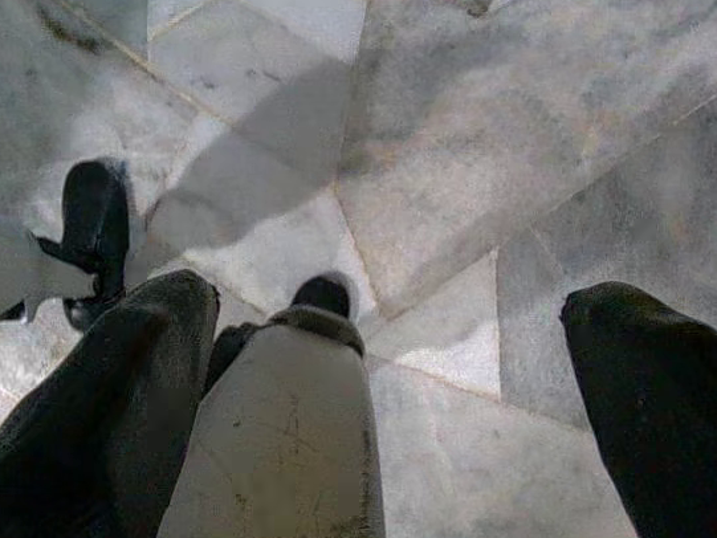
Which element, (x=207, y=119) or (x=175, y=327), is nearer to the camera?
(x=175, y=327)

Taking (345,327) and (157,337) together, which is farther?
(345,327)

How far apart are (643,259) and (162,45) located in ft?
1.94

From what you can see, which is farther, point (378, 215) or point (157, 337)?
point (378, 215)

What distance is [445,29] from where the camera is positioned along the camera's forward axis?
1.961ft

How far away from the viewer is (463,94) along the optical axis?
23.68 inches

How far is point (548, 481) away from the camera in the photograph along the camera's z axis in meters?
0.62

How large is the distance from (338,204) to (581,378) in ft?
1.71

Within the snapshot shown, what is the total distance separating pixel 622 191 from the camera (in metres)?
0.61

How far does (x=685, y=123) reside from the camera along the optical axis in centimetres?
60.4

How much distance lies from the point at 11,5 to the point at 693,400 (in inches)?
29.10

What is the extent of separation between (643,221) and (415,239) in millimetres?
255

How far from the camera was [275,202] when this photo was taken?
60.7cm

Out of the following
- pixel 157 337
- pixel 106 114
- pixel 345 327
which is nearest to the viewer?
pixel 157 337

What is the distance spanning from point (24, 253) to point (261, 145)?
282 mm

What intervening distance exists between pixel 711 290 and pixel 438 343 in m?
0.31

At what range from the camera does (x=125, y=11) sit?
589 mm

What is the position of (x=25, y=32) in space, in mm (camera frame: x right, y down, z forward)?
(-372, -265, 587)

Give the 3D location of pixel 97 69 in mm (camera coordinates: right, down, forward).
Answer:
(-294, -224, 592)

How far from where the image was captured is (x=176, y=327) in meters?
0.08

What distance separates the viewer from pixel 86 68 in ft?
1.94

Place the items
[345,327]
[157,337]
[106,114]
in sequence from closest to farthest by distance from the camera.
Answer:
[157,337], [345,327], [106,114]

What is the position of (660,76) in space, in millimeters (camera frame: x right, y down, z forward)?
(331, -212, 600)
